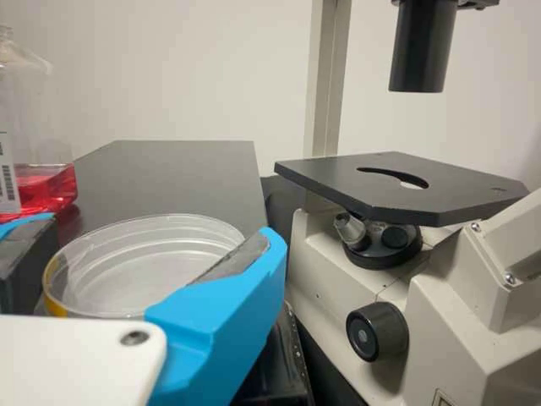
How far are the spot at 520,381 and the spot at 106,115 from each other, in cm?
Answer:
roughly 117 cm
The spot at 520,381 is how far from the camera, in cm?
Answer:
I'd say 26 cm.
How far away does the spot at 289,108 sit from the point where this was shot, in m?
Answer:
1.18 m.
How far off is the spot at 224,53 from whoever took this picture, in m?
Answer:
Looks like 1.10 m.
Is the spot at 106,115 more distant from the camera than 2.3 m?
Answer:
No.
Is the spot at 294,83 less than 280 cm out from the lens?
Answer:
Yes.
